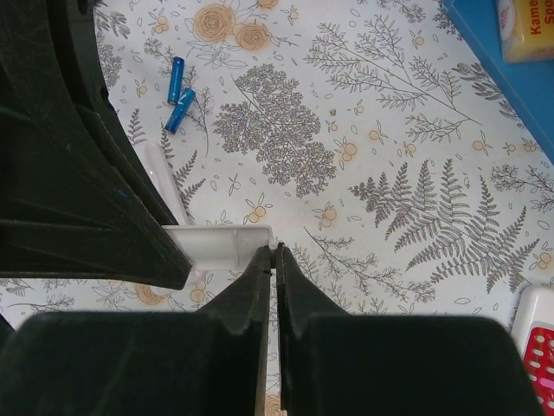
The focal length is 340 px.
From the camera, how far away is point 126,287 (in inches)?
11.89

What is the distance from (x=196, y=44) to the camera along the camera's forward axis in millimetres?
321

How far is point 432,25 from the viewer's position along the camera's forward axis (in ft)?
0.993

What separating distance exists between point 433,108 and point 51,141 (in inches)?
11.41

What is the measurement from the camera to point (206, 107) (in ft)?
1.028

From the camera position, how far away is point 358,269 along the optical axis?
0.938 ft

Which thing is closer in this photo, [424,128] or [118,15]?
[424,128]

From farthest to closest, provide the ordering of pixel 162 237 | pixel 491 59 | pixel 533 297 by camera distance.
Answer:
pixel 491 59 > pixel 533 297 > pixel 162 237

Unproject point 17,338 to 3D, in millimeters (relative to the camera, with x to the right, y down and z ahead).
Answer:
(-26, 12, 33)

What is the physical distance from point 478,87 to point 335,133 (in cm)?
13.0

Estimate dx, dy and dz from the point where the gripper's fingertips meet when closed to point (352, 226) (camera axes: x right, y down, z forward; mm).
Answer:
(66, -6, 141)

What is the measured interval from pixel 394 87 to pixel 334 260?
16.1cm

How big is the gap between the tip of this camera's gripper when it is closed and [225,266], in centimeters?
2.3

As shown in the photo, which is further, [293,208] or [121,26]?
[121,26]

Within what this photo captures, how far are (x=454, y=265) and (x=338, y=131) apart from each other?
0.149 meters

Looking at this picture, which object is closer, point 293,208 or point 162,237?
point 162,237

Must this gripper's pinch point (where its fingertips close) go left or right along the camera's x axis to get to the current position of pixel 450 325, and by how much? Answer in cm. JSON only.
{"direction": "right", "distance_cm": 1.9}

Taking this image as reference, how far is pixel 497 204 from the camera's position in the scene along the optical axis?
0.924ft

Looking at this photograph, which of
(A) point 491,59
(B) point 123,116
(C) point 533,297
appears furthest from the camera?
(B) point 123,116

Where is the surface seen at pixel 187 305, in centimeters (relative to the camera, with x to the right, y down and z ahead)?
(-7.8, 8.1, 29.6)

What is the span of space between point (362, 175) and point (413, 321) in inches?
10.63

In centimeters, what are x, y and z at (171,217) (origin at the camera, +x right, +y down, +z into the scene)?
(-4.6, 0.3, 14.9)

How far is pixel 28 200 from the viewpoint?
11.8 cm

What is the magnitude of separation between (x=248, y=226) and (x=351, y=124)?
0.192 metres

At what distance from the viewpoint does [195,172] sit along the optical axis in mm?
308

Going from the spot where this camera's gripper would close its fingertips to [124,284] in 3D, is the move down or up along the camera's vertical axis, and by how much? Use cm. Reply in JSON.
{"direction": "down", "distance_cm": 4.6}

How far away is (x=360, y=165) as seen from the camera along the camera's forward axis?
0.295 m
